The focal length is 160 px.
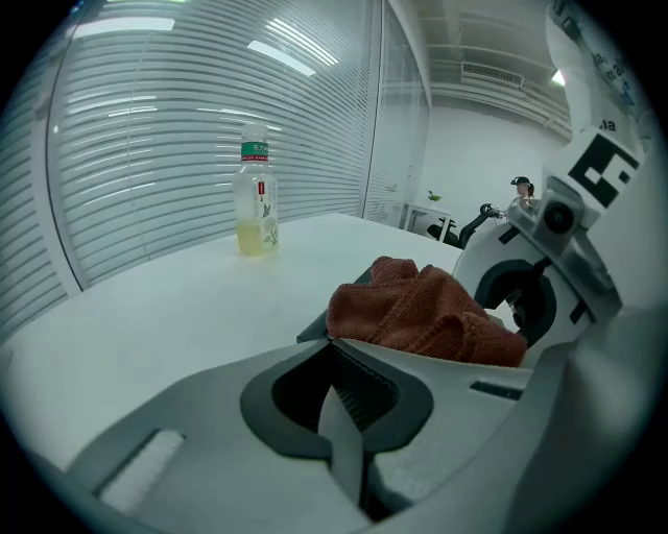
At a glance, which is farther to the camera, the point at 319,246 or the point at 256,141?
the point at 319,246

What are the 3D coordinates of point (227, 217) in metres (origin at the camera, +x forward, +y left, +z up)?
(0.327, 0.253, 0.114)

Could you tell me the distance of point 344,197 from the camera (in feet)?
2.36

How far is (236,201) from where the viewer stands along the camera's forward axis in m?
0.21

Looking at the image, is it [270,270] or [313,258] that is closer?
[270,270]

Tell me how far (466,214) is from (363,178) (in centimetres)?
229.7

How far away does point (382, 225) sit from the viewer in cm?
54.0

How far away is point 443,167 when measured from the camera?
1.96 meters

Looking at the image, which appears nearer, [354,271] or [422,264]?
[354,271]

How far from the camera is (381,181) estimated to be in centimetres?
96.6

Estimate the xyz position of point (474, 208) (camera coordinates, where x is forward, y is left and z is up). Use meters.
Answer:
(1.892, -2.197, 0.889)

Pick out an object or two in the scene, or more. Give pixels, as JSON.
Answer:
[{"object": "cloth", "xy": [418, 312]}]

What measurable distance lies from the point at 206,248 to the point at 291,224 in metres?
0.24

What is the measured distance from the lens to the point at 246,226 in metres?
0.23

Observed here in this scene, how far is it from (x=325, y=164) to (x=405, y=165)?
1.17 metres

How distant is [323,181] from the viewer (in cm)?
55.5

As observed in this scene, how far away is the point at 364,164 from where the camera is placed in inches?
29.20

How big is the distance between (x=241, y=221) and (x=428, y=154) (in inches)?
116.82
